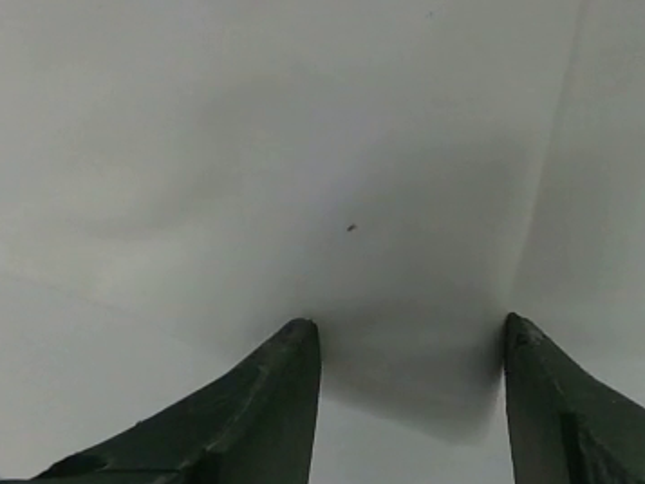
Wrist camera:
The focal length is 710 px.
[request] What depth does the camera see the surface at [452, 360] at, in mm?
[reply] 163 mm.
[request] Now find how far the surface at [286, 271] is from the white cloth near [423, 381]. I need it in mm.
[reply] 42 mm.
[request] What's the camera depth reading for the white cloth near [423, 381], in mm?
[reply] 169 mm.
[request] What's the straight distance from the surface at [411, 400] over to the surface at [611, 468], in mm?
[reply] 105 mm.
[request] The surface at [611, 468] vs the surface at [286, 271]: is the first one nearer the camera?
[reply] Yes.
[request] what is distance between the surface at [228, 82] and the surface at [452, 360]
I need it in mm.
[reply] 81 mm.
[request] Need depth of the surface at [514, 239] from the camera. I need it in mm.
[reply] 145 mm.
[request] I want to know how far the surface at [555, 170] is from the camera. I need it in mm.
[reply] 136 mm.
